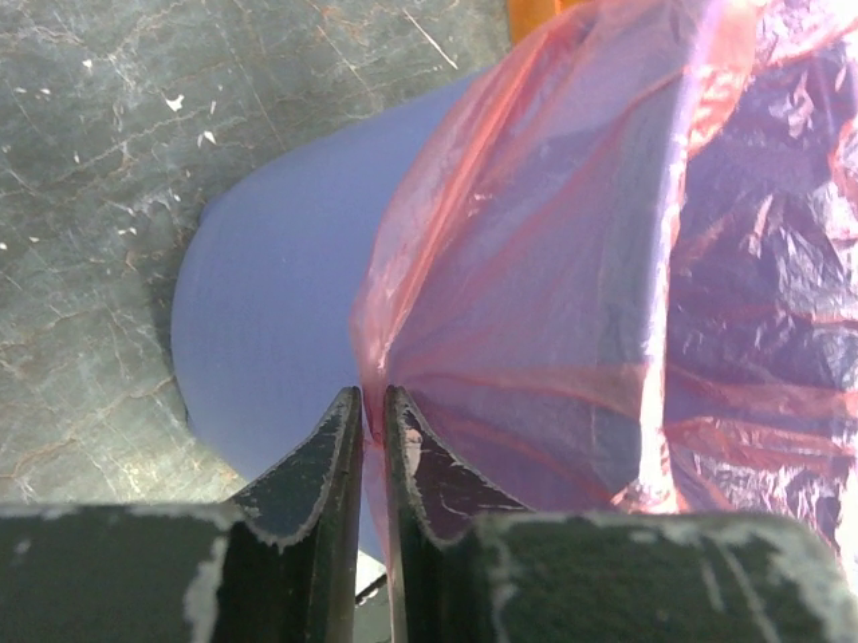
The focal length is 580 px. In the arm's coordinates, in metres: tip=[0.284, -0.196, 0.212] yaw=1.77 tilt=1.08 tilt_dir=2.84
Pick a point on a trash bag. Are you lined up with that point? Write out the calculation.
Trash bag: pixel (617, 320)
Spot straight below the gripper: (371, 395)
Gap right in the image ≈ 0.005 m
Gap up in the image ≈ 0.019 m
Image right, in the arm's axes = (cos(yaw), sin(yaw)) = (cos(1.77), sin(1.77)) = (-0.198, 0.980)
Image up, in the arm's axes = (-sin(yaw), cos(yaw)) = (-0.980, -0.198)
Move = gap right * image right + gap up * image up = 0.005 * (-0.198, 0.980) + 0.019 * (-0.980, -0.198) = (-0.020, 0.001) m
Goal = tip + move = (0.284, -0.196) + (-0.020, 0.001) = (0.264, -0.195) m
Length of the move = sqrt((-0.020)^2 + 0.001^2) = 0.02002 m
Lined up (within 0.02 m)? 0.02002 >= 0.02, so no
